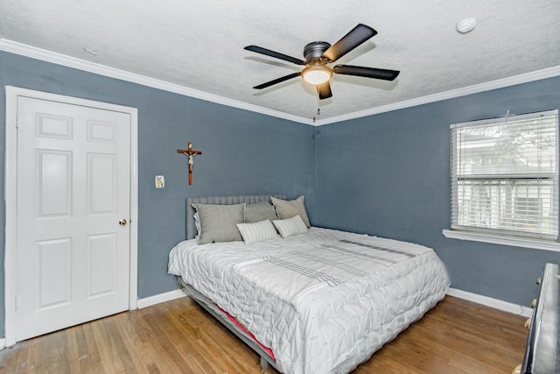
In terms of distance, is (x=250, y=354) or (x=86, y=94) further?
(x=86, y=94)

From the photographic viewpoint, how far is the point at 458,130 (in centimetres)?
318

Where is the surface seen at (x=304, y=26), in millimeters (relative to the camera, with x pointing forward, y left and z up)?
(1924, -173, 1154)

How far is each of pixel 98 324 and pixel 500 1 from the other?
13.4 feet

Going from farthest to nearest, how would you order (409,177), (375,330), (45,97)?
(409,177), (45,97), (375,330)

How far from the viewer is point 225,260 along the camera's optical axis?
8.00 ft

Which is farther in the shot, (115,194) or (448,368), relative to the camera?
(115,194)

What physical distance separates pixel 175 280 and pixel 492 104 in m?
4.12

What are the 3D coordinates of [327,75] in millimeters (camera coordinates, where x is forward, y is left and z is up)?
(2078, -371, 865)

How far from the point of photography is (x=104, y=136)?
2699 millimetres

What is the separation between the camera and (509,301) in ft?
9.32

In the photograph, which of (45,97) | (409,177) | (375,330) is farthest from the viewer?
(409,177)

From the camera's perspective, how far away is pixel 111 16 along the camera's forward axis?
1.85 metres

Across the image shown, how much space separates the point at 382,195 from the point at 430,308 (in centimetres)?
157

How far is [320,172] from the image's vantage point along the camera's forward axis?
15.8 feet

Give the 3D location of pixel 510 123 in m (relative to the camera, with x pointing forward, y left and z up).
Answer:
(2.84, -2.45, 0.67)

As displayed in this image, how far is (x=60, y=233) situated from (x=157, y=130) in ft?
4.46

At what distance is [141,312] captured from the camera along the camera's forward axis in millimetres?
2818

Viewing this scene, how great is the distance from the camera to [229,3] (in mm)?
1706

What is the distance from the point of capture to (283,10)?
176 centimetres

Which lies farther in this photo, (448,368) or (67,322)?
(67,322)

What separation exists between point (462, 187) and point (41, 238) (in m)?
4.38

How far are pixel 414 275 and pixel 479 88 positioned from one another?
2.25 m
